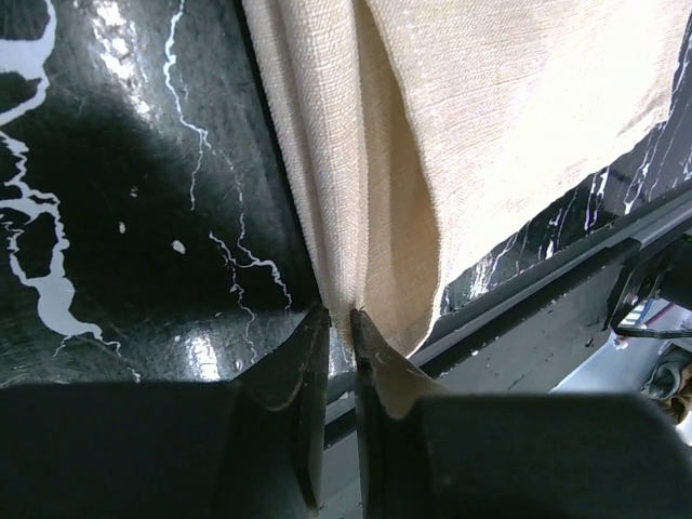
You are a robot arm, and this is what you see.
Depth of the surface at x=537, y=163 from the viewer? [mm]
201 mm

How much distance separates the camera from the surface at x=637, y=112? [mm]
239 mm

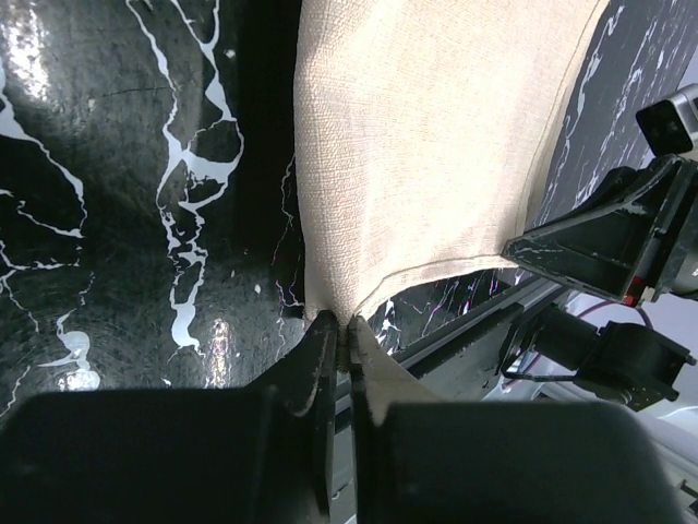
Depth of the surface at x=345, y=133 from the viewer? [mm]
148 mm

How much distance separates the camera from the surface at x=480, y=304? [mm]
371 mm

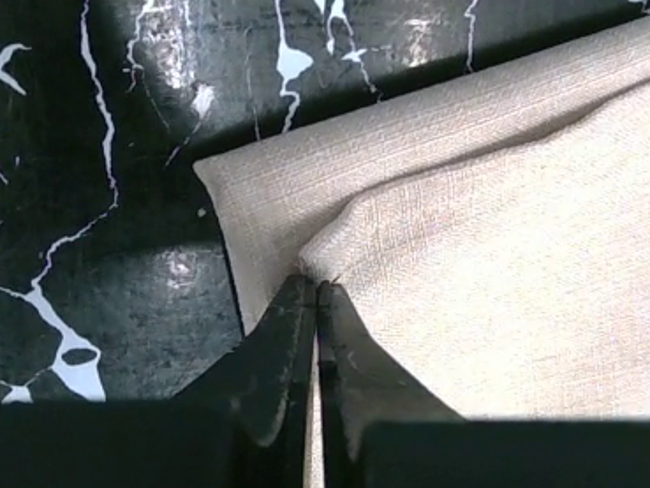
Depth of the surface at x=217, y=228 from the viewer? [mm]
158 mm

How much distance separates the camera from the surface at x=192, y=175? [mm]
150 mm

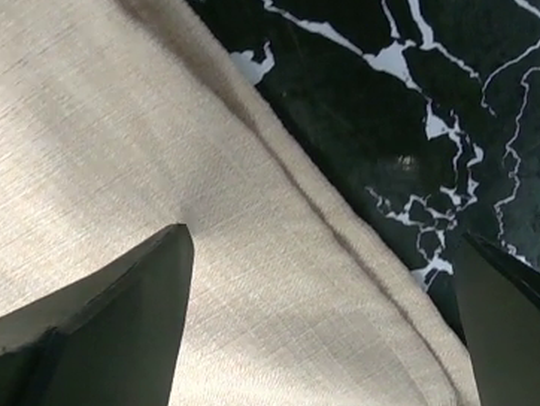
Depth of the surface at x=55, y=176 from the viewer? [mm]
154 mm

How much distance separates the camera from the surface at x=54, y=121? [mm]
144 mm

